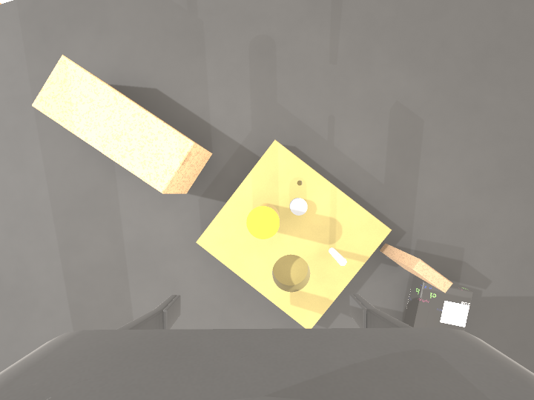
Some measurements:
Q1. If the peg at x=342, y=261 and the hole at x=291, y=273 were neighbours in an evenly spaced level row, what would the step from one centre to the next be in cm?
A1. around 4 cm

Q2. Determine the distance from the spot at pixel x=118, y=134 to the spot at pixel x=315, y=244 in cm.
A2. around 19 cm

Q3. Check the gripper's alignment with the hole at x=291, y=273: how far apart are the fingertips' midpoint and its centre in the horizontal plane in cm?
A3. around 2 cm

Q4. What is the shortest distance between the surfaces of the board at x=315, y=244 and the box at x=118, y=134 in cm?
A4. around 4 cm

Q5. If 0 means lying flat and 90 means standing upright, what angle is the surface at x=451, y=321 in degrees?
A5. around 0°

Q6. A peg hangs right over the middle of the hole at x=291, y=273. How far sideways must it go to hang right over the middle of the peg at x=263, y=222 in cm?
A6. around 6 cm

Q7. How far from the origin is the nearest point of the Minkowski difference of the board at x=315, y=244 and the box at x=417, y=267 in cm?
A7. around 1 cm

